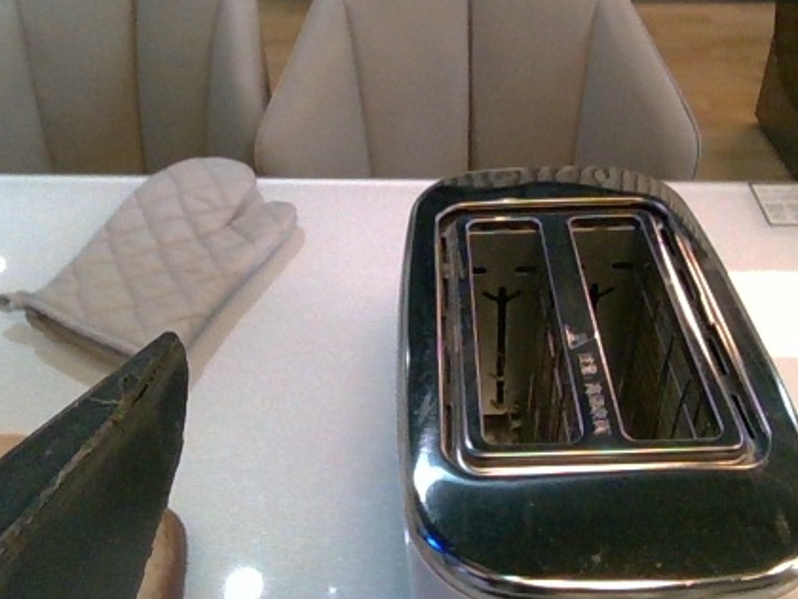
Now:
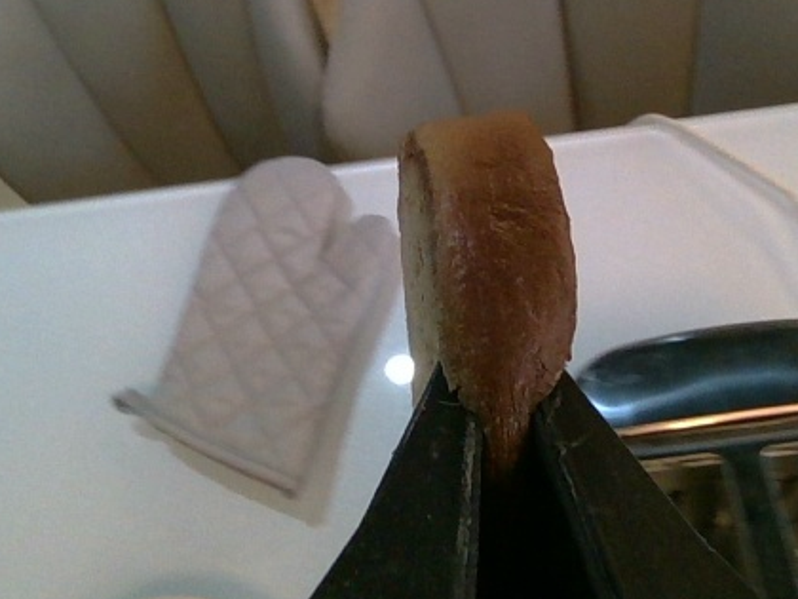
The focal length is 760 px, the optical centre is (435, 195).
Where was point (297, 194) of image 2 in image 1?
[219, 179]
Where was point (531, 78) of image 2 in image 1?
[436, 165]
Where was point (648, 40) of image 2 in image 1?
[536, 149]
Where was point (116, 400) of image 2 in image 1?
[2, 298]
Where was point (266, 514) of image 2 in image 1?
hidden
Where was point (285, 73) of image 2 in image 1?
[229, 113]
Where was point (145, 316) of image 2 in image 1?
[47, 255]
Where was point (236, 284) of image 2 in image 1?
[146, 227]
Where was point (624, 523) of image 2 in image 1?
on the gripper
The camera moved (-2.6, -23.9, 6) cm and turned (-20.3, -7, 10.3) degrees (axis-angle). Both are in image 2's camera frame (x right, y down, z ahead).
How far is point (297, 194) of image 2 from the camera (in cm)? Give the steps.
Same point in image 1: (219, 179)
Lens distortion: small
With the camera's turn undone = (219, 179) rotated by (20.3, 7, -10.3) degrees = (282, -65)
Shift in y = -65 − 194 = -259 px
Pixels from centre = -65 − 195 = -260 px
Depth = (focal length × move down − pixels from centre × move ahead) / shift = (760 × (-23.9) − (-260) × 6) / (-259) = (-18164 − (-1560)) / (-259) = -16604 / (-259) = 64.1 cm
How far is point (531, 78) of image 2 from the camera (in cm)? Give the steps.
Same point in image 1: (436, 165)
Lens distortion: small
With the camera's turn undone = (436, 165) rotated by (20.3, 7, -10.3) degrees = (502, -129)
Shift in y = -129 − 78 = -207 px
Pixels from centre = -129 − 195 = -324 px
Depth = (focal length × move down − pixels from centre × move ahead) / shift = (760 × (-23.9) − (-324) × 6) / (-207) = (-18164 − (-1944)) / (-207) = -16220 / (-207) = 78.4 cm
